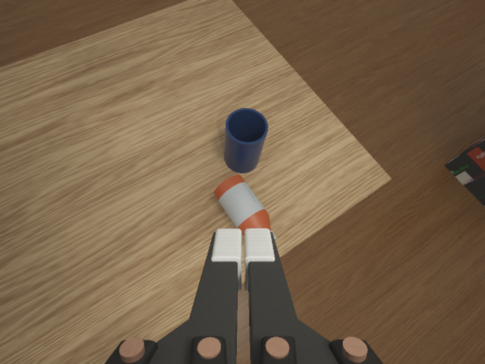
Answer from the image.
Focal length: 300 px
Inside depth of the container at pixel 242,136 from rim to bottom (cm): 9.4 cm
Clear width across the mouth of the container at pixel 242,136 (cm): 5.5 cm
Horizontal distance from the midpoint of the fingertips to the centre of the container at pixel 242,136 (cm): 22.4 cm
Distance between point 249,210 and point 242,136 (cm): 14.2 cm
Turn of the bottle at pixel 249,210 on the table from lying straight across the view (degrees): 56°
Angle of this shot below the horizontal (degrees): 66°
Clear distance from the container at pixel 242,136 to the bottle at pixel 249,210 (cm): 1.8 cm
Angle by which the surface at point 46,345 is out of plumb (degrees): 90°
